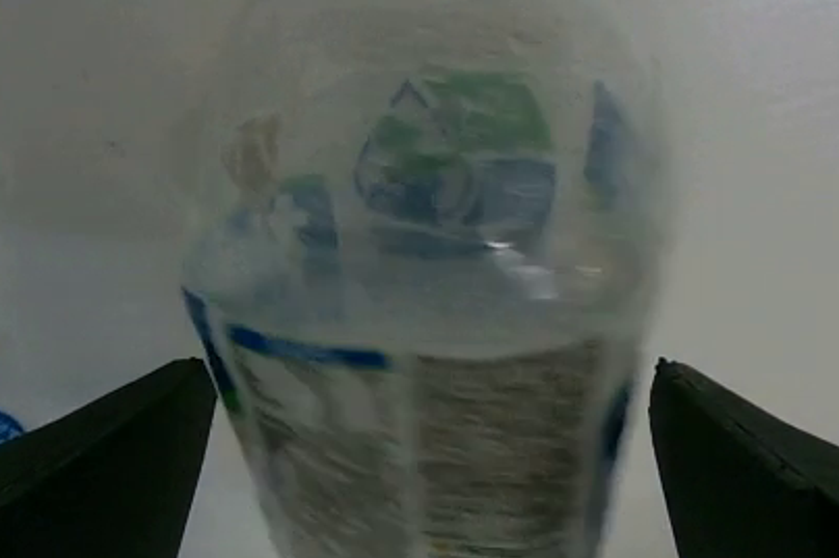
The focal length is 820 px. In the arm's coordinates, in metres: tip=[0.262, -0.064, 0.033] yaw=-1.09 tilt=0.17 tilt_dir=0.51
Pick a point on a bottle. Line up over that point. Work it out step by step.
Bottle: pixel (416, 106)
Spot straight below the gripper: (426, 264)
Offset right in the picture ≈ 0.000 m
Offset up in the picture ≈ 0.044 m
Picture right, in the arm's axes = (cos(yaw), sin(yaw)) = (cos(-1.09), sin(-1.09)) = (0.462, -0.887)
Picture up, in the arm's axes = (-sin(yaw), cos(yaw)) = (0.887, 0.462)
Move = offset right × picture right + offset up × picture up = 0.000 × (0.462, -0.887) + 0.044 × (0.887, 0.462) = (0.039, 0.020) m
New position = tip + move = (0.262, -0.064) + (0.039, 0.020) = (0.301, -0.044) m
Distance to move = √(0.039² + 0.020²) = 0.044 m
Lined up already (within 0.02 m)? 0.044 ≥ 0.02, so no
